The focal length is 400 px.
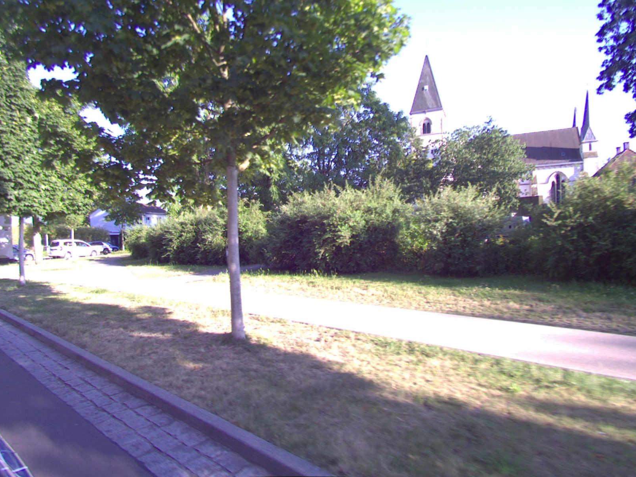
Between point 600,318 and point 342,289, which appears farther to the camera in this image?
point 342,289

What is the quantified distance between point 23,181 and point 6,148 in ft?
3.28

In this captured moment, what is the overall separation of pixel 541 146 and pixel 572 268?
80.3m

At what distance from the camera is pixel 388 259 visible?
11.3 m

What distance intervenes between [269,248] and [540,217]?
8.18 m

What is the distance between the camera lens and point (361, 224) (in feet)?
36.1

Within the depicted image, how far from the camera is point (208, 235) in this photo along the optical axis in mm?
16844

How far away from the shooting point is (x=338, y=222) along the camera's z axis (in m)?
10.8

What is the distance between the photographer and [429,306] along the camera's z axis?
7556mm

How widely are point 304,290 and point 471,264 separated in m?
3.97

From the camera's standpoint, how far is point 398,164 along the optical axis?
161ft

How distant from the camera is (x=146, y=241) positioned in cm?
2183

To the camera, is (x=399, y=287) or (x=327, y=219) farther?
(x=327, y=219)

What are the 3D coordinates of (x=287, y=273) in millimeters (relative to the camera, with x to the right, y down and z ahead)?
(-1032, 1153, 13320)

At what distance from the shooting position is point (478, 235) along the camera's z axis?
9435 mm

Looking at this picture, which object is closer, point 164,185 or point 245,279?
point 164,185

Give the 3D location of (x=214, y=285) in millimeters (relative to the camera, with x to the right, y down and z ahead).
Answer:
(-3225, 1416, 12270)

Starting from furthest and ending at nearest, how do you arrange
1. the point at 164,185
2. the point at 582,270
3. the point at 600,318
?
the point at 582,270 > the point at 600,318 > the point at 164,185

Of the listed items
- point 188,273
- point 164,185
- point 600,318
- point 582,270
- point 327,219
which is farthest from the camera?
point 188,273

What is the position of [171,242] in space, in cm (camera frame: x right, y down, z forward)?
(-698, 19, 1861)

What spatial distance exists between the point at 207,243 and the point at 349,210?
756 centimetres

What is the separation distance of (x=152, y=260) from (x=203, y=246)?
4.70 metres

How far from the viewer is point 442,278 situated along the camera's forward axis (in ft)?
33.6
